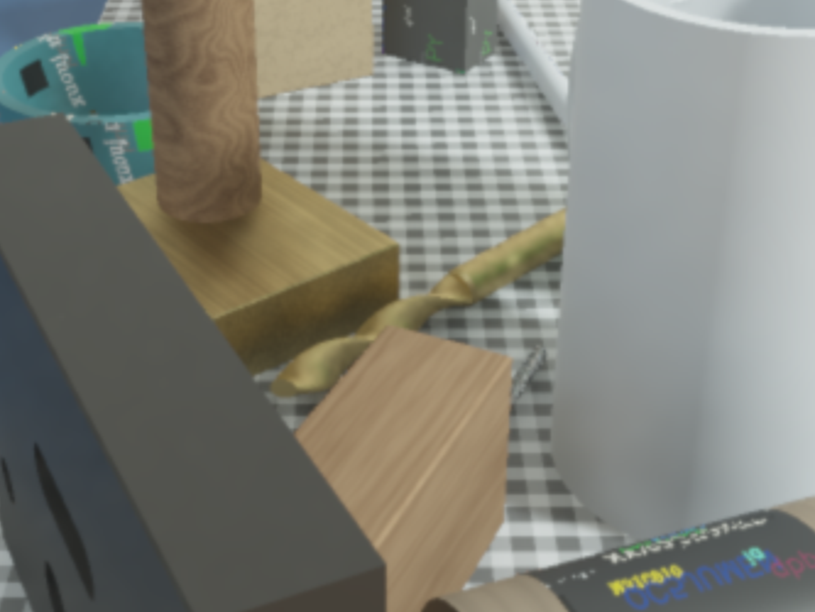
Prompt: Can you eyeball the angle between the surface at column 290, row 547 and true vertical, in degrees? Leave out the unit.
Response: 90

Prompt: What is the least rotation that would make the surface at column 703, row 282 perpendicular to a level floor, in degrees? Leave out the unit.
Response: 0

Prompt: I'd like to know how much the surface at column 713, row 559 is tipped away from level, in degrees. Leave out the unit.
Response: 6

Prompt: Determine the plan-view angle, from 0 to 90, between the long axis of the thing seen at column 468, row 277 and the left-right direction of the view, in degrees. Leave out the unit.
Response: 47

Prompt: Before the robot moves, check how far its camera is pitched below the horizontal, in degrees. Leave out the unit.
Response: 32

